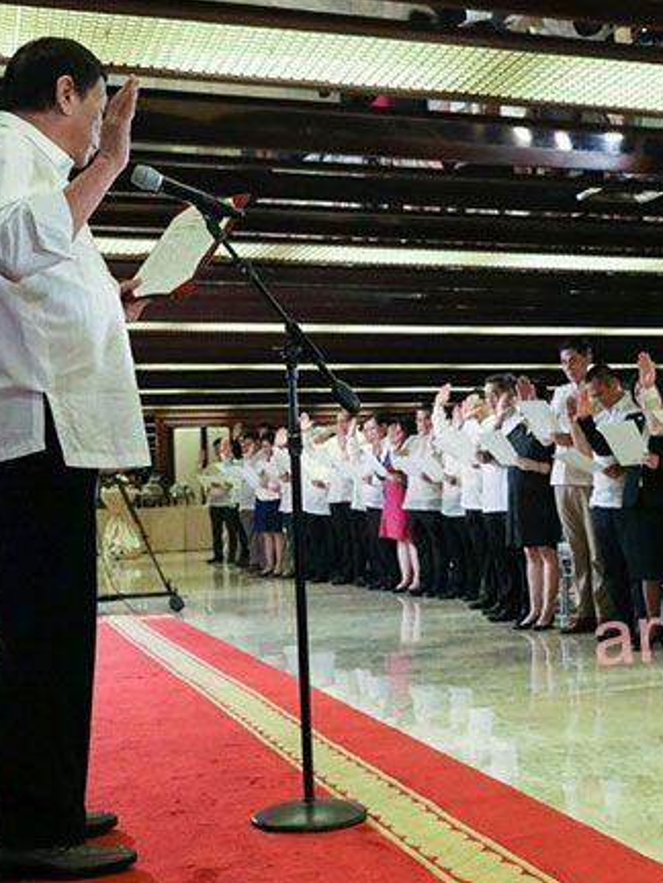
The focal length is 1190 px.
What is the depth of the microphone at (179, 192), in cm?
262.0
